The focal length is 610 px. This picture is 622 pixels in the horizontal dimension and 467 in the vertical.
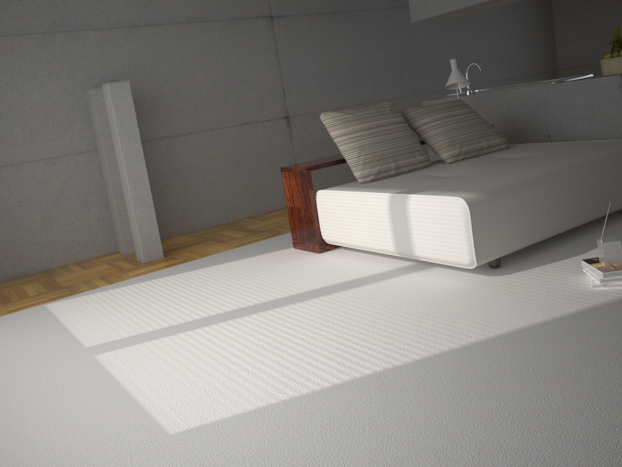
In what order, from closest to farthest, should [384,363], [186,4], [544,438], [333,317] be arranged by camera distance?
[544,438]
[384,363]
[333,317]
[186,4]

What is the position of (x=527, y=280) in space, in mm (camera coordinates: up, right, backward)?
(-270, 1249, -3580)

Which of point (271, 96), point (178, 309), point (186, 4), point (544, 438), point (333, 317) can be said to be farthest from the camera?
point (271, 96)

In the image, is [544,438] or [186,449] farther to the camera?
[186,449]

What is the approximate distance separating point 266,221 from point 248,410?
14.2 feet

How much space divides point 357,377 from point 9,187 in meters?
4.53

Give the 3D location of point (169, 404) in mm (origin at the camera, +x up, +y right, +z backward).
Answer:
(-754, -628, -2733)

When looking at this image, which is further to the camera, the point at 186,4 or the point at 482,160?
the point at 186,4

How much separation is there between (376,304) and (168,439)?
1.54 metres

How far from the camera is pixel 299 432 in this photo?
7.69 feet

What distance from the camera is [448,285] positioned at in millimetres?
3713

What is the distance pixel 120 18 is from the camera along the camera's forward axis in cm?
622

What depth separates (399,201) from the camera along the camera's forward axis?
13.3 ft

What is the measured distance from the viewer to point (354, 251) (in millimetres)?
4881

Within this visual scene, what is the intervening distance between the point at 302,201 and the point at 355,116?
820mm

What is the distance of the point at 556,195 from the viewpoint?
4.02 meters

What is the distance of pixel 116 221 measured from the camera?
6.11m

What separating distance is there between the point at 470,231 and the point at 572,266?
0.67m

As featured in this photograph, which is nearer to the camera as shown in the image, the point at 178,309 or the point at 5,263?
the point at 178,309

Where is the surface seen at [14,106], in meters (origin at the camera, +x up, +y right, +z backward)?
(1.23, -2.87, -5.75)

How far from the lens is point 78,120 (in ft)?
20.0

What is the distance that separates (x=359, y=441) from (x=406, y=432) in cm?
17

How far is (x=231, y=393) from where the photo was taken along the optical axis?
275cm
